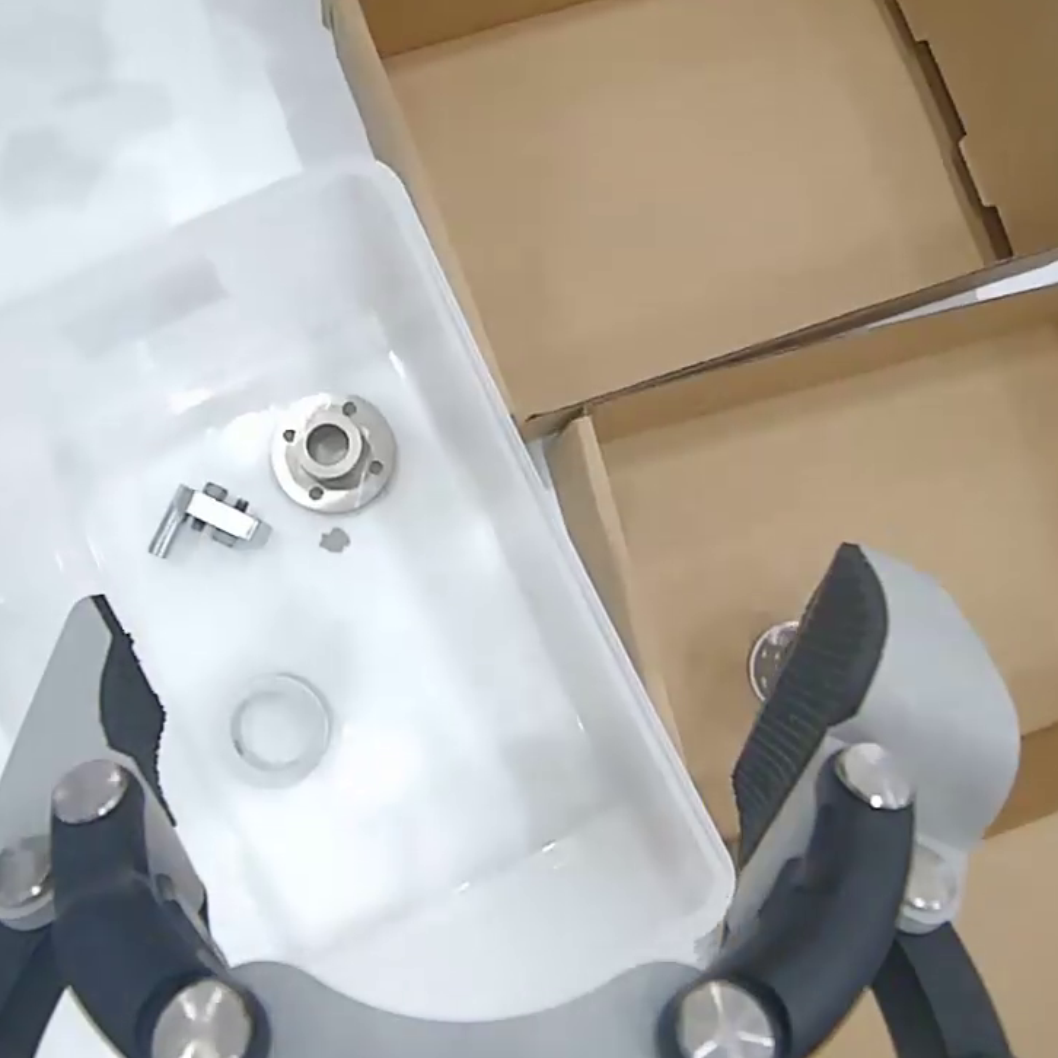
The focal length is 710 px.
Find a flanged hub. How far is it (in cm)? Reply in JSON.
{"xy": [338, 458], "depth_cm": 32.9}
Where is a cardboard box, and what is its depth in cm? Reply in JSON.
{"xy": [898, 442], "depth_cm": 35.4}
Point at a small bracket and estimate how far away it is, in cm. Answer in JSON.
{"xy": [210, 519], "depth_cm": 31.8}
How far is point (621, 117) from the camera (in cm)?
34.7
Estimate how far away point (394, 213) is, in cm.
24.8
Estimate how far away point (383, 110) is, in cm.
27.6
